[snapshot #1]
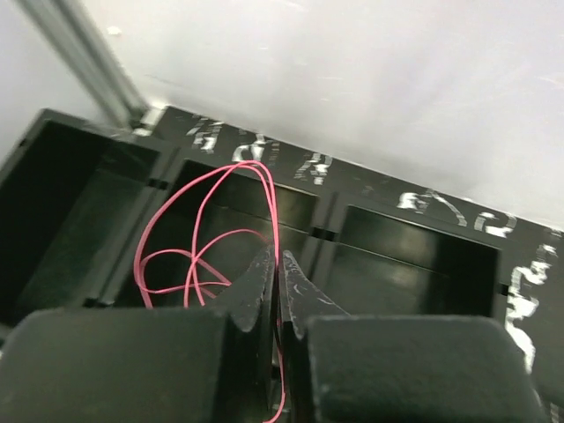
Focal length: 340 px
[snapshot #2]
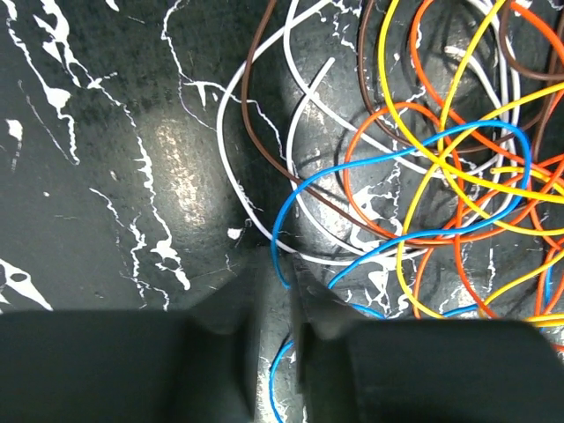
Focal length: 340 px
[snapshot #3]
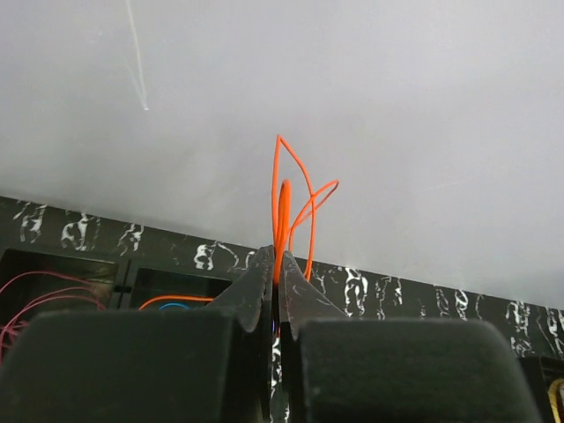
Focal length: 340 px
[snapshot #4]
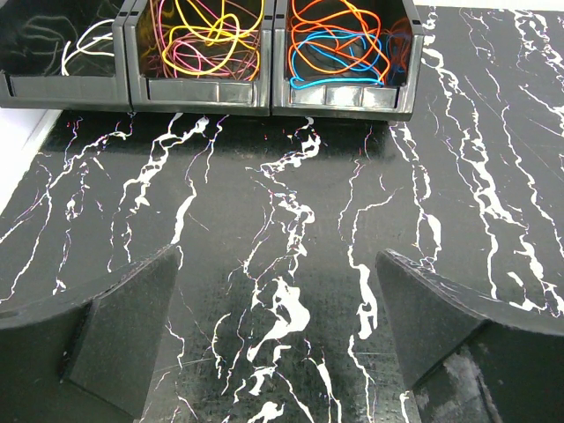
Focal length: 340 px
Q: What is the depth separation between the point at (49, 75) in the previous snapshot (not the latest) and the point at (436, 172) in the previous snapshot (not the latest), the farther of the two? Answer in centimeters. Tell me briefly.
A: By about 7.3 centimetres.
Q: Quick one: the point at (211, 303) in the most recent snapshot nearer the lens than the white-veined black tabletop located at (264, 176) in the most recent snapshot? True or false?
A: True
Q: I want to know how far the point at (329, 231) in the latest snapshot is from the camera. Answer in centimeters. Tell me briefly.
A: Close to 26.5 centimetres.
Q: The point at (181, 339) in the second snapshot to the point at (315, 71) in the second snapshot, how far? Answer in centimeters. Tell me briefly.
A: 11.3 centimetres or so.
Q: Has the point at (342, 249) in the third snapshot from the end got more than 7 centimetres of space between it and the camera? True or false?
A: True
